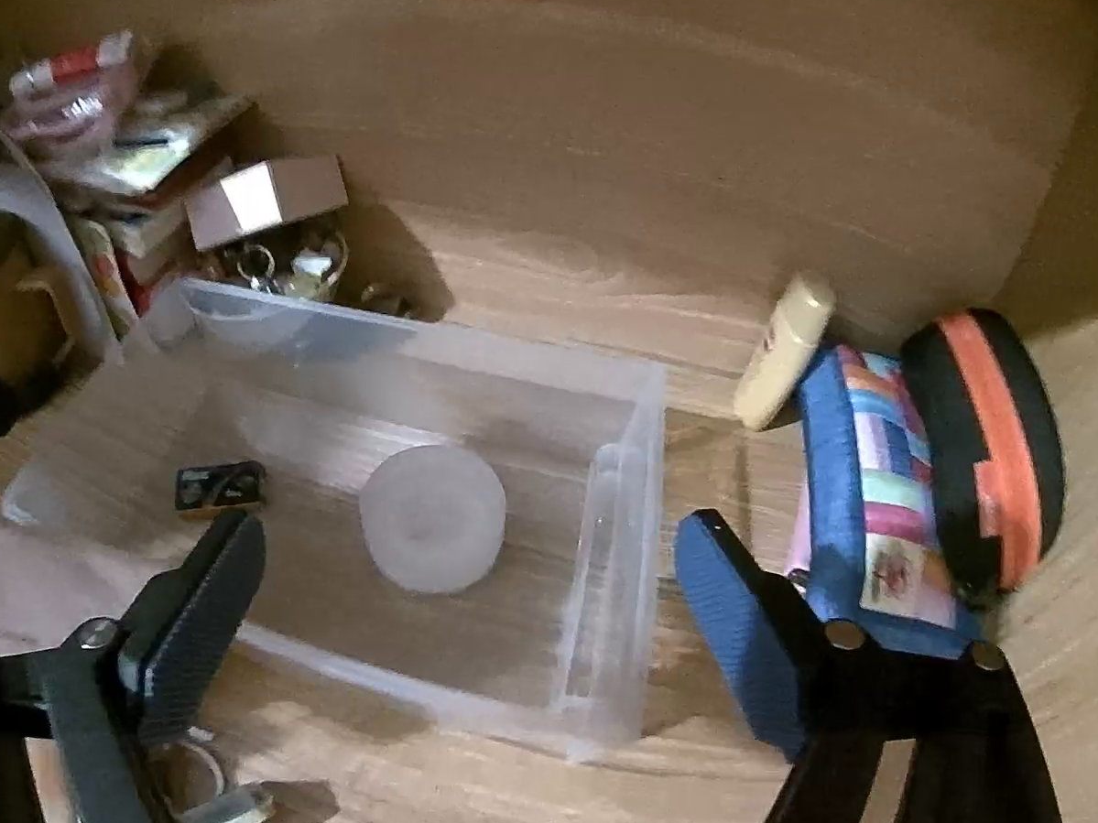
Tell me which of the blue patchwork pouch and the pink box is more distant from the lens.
the pink box
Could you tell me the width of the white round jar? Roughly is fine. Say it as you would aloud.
sixty-four millimetres
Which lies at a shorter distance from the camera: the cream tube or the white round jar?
the white round jar
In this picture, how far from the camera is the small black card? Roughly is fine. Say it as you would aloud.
two hundred sixty-four millimetres
